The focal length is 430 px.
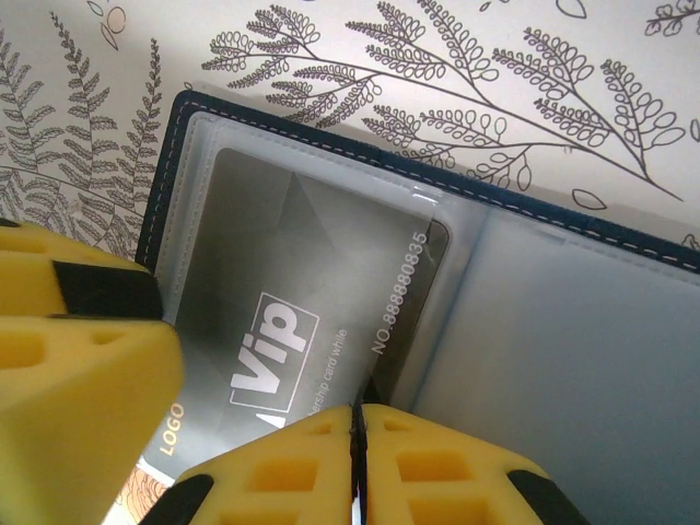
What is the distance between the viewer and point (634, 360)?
7.8cm

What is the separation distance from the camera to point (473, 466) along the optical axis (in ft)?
0.211

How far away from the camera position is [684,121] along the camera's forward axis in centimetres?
7.5

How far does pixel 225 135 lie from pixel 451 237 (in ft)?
0.194

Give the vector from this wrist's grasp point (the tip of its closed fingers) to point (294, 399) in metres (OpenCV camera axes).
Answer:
(-0.015, -0.004, 0.005)

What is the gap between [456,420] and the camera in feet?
0.298

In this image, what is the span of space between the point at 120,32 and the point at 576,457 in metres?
0.157

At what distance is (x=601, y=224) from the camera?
0.079m

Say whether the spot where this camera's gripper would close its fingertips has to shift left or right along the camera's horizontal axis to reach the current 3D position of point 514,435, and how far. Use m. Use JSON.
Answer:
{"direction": "right", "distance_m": 0.032}

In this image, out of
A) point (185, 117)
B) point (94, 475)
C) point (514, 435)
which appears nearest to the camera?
point (94, 475)

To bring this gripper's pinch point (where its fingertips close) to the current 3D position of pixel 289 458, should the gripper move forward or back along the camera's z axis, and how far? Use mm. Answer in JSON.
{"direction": "back", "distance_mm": 23}

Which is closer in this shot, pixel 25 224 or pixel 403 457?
pixel 403 457

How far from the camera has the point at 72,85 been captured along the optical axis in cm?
13.0

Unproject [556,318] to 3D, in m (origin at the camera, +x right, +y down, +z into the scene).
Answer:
(0.039, 0.011, 0.082)

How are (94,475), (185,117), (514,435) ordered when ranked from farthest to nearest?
(185,117), (514,435), (94,475)

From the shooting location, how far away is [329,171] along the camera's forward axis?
0.309ft

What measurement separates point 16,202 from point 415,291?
0.142m

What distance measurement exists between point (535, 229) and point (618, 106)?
0.027 meters

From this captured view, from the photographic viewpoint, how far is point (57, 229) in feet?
0.453

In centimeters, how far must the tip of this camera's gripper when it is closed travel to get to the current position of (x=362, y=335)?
2.0

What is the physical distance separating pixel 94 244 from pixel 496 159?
0.393 ft

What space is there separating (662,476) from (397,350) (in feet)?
0.177

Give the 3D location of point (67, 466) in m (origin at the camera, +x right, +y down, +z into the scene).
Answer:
(-0.041, 0.029, 0.060)

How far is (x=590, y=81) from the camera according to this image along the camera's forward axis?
0.262ft

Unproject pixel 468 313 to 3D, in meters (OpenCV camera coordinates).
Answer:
(0.024, 0.011, 0.088)
